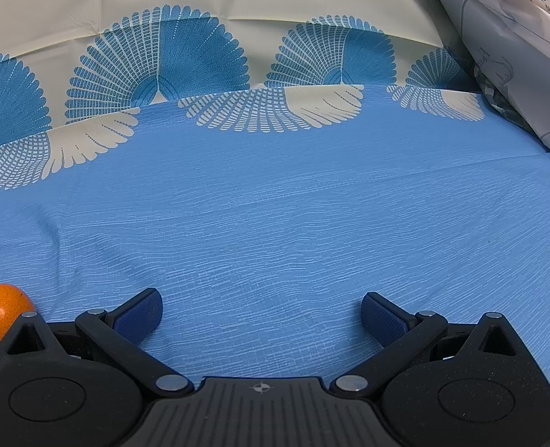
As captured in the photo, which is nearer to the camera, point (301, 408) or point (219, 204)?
point (301, 408)

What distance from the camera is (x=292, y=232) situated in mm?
193

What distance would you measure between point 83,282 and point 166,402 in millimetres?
139

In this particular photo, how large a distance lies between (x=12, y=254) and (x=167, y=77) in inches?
12.13

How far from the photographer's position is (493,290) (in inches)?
6.09

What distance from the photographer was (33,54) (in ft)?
0.898

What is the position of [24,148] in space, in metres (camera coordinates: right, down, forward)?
(-0.312, -0.094, 0.279)

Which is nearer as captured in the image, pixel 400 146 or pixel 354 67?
pixel 400 146

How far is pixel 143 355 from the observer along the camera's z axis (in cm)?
6.6

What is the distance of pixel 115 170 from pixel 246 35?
27.5 centimetres

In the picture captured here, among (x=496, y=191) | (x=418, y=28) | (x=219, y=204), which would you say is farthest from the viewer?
(x=418, y=28)

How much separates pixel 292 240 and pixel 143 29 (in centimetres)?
35.5

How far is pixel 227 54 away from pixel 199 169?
0.229 metres

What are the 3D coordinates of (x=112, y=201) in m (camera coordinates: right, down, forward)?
(-0.126, -0.017, 0.214)

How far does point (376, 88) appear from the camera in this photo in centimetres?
41.5

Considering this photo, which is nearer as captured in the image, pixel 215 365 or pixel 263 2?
pixel 215 365

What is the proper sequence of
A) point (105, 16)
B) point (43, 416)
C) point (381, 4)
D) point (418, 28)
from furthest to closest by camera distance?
point (418, 28) > point (381, 4) > point (105, 16) > point (43, 416)

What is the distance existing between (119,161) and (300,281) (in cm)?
21.3

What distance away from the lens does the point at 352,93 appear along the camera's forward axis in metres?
0.394

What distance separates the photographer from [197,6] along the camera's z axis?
1.097 feet

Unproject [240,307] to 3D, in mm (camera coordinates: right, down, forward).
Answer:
(-17, 42, 149)

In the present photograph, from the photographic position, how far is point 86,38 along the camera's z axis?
300 millimetres

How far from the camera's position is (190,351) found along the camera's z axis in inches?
5.03
